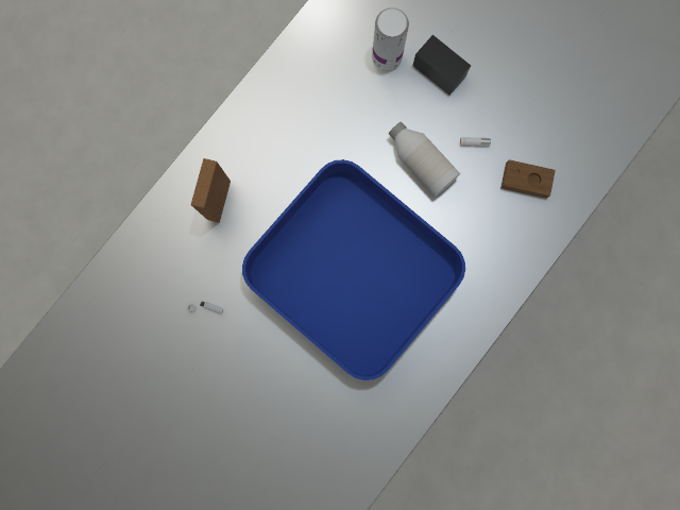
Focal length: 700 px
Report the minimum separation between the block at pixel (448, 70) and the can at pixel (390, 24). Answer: About 21 millimetres.
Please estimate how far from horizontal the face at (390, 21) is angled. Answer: About 0°.
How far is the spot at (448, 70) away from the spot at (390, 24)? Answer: About 139 millimetres.
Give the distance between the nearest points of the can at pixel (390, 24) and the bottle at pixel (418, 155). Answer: About 101 millimetres.
